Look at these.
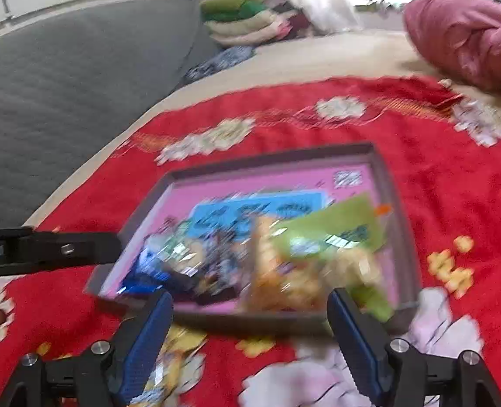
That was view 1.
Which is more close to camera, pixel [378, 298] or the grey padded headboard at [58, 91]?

pixel [378, 298]

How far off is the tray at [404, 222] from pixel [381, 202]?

about 0.065 m

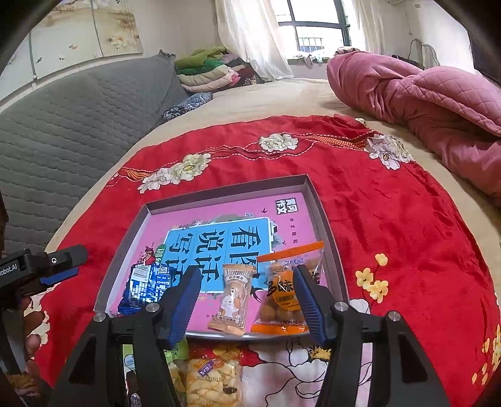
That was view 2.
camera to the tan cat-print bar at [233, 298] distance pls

about 0.176 m

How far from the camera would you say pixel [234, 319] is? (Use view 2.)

about 0.163 m

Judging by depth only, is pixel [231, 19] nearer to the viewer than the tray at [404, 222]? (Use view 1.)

no

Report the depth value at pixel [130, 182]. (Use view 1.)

about 0.465 m

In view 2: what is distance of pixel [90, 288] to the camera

about 0.236 m

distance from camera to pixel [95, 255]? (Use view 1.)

about 0.126 m

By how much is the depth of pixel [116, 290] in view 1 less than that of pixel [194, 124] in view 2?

0.483 m

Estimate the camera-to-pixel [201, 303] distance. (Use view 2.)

about 0.197 m

